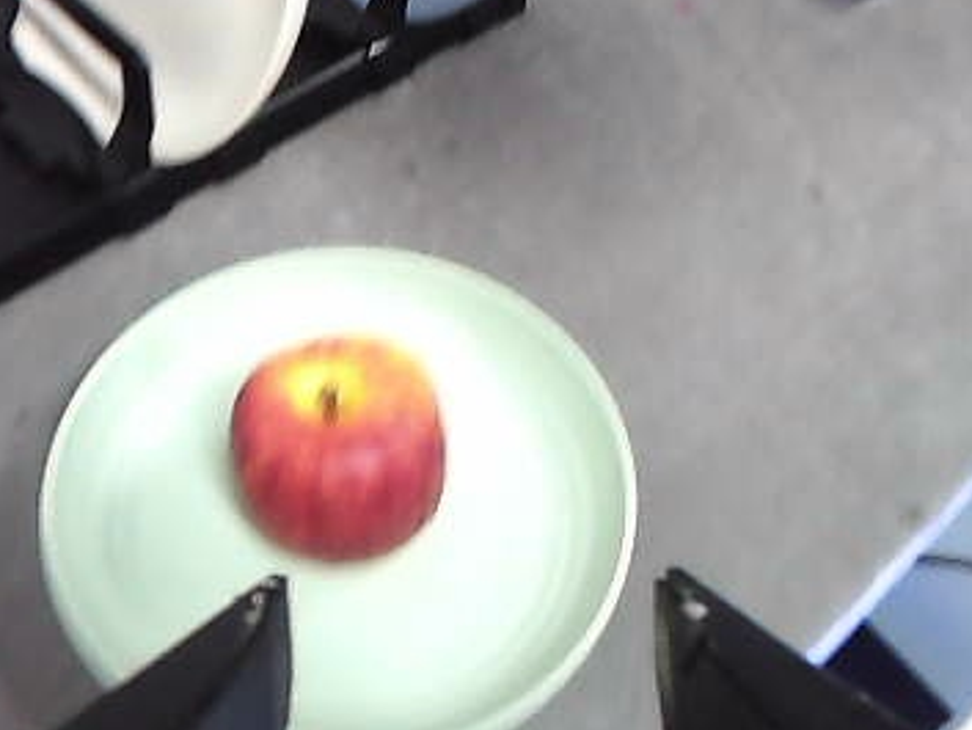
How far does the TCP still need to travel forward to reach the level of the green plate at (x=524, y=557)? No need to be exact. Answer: ~0.27 metres
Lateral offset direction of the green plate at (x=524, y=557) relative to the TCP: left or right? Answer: Right
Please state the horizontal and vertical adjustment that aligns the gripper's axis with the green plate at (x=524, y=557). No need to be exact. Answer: Right: 0.02 metres, then down: 0.14 metres
